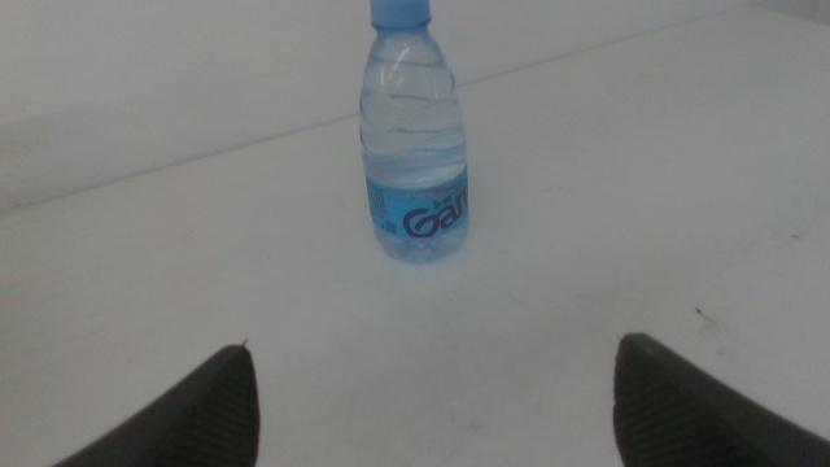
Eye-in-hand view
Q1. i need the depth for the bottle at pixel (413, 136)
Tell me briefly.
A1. Estimated at 324 millimeters.

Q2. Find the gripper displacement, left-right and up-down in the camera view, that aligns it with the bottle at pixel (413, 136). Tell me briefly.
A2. Approximately 5 millimeters to the left and 1 millimeter up.

